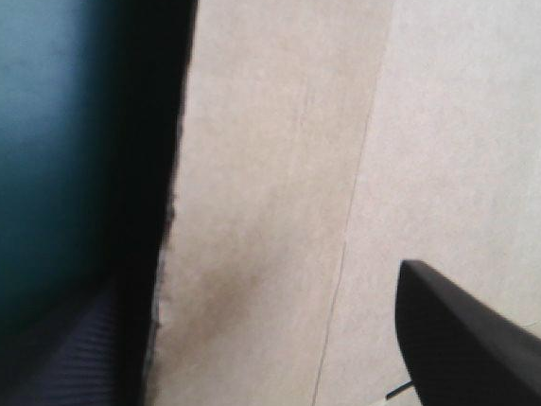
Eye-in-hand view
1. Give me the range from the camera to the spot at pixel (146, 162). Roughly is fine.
Somewhere near 12cm.
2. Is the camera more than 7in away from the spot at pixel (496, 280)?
yes
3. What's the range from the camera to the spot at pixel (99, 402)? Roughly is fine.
I'd estimate 10cm.
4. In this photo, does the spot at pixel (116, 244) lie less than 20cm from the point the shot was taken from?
yes
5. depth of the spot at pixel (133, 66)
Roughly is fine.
Somewhere near 11cm.
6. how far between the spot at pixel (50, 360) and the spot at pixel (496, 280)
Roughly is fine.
That's roughly 29cm.
